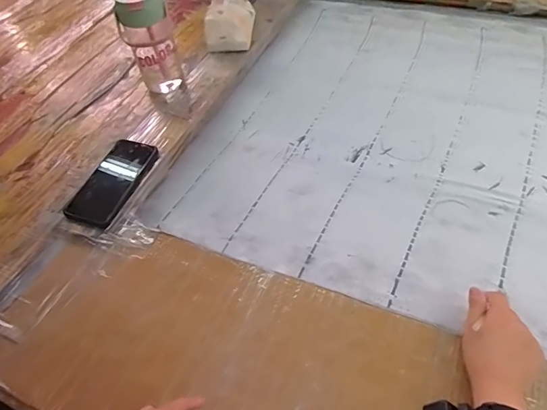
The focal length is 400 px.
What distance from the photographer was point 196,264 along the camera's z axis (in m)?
0.55

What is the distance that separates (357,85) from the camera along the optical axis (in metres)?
0.82

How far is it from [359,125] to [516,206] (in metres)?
0.29

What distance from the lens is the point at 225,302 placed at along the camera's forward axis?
0.52 meters

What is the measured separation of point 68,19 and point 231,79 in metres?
0.54

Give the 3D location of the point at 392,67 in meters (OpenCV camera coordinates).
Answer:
(0.257, -0.296, 0.851)

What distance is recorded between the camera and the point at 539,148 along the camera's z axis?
67.3cm

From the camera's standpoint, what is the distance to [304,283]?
51.8cm

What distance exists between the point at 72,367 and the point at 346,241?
0.40 m

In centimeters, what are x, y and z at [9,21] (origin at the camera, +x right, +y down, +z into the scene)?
(-70.2, -48.9, 105.0)

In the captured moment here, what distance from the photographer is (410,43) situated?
0.91 m

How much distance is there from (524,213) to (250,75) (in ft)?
1.93

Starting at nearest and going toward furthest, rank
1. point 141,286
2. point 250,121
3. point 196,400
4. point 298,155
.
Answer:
point 196,400 → point 141,286 → point 298,155 → point 250,121

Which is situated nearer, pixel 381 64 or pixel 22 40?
pixel 381 64

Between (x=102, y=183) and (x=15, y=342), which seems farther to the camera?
(x=102, y=183)

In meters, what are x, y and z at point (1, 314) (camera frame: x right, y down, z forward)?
(-0.363, 0.146, 0.526)

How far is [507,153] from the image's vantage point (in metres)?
0.67

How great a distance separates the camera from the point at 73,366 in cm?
47.8

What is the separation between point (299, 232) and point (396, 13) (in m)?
0.72

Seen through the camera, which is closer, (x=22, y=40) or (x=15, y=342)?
(x=15, y=342)

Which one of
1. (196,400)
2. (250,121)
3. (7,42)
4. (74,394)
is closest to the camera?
(196,400)

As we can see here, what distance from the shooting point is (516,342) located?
40.7 centimetres

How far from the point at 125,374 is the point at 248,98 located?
581 mm
